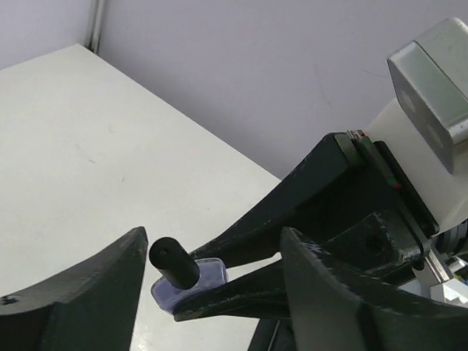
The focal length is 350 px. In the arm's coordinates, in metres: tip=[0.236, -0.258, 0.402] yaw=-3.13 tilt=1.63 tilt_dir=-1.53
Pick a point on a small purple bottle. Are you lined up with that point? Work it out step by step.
Small purple bottle: at (186, 276)
Going straight down, the gripper lands at: (191, 265)
Error right in the picture: about -0.002 m
Error up in the picture: about -0.008 m
Picture right, in the arm's axes = (cos(yaw), sin(yaw)) = (cos(-3.13), sin(-3.13)) = (-1.000, -0.012)
Picture up, in the arm's axes = (-sin(yaw), cos(yaw)) = (0.012, -1.000)
Move = error right * picture right + error up * picture up = -0.002 * (-1.000, -0.012) + (-0.008) * (0.012, -1.000) = (0.002, 0.008) m
Goal = tip + move = (0.236, -0.258) + (0.002, 0.008) = (0.238, -0.250) m
Distance to move = sqrt(0.002^2 + 0.008^2) = 0.008 m
Lined up (within 0.02 m)? 0.008 < 0.02, so yes
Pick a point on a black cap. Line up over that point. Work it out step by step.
Black cap: at (169, 255)
Going straight down, the gripper lands at: (191, 265)
Error right in the picture: about -0.015 m
Error up in the picture: about -0.009 m (measured parallel to the ground, though from here the point appears above the landing spot)
Picture right, in the arm's axes = (cos(yaw), sin(yaw)) = (cos(-3.13), sin(-3.13)) = (-1.000, -0.012)
Picture up, in the arm's axes = (-sin(yaw), cos(yaw)) = (0.012, -1.000)
Move = error right * picture right + error up * picture up = -0.015 * (-1.000, -0.012) + (-0.009) * (0.012, -1.000) = (0.015, 0.009) m
Goal = tip + move = (0.236, -0.258) + (0.015, 0.009) = (0.251, -0.249) m
Distance to move = sqrt(0.015^2 + 0.009^2) = 0.017 m
Already lined up (within 0.02 m)? 0.017 < 0.02, so yes
